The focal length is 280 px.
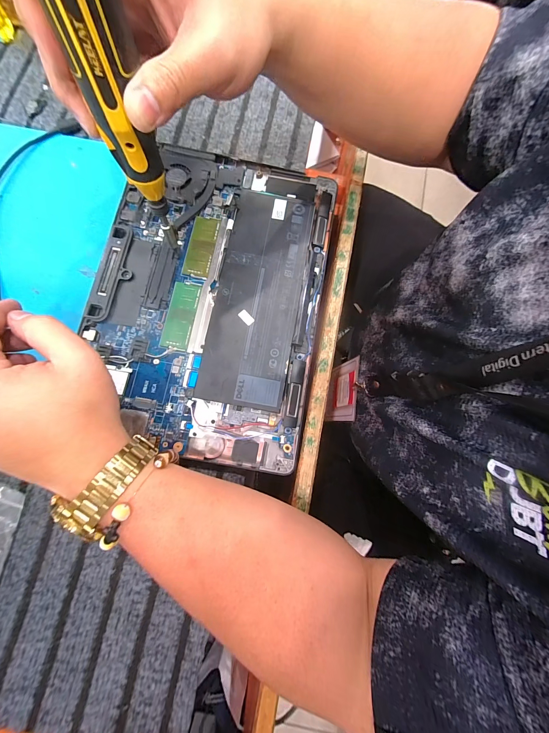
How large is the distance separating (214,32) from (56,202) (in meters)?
0.277

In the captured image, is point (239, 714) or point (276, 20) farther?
point (239, 714)

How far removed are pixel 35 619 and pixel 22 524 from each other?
80mm

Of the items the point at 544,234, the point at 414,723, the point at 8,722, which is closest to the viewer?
the point at 414,723

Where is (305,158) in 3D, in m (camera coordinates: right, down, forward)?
(0.038, -0.258, 0.353)

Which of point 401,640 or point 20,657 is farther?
point 20,657

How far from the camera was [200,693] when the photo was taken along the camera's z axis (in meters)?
0.321

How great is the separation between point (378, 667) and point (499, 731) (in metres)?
0.064

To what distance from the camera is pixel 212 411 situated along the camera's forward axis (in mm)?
275

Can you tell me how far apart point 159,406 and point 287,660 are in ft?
0.694

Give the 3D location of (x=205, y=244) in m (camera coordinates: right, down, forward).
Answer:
(-0.073, -0.130, 0.304)

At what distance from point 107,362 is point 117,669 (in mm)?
266

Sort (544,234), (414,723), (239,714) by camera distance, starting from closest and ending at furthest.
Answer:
1. (414,723)
2. (544,234)
3. (239,714)

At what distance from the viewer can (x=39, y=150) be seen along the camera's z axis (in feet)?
1.105

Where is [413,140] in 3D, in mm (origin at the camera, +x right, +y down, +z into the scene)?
(136, -221, 277)

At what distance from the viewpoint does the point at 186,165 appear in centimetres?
32.2

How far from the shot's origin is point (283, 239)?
1.006 feet

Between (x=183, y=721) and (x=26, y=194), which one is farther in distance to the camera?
(x=26, y=194)

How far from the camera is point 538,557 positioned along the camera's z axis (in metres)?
0.174

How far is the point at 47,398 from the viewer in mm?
171

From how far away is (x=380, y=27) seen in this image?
214 mm

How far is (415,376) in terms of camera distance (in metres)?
0.282

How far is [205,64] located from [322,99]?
0.121 meters
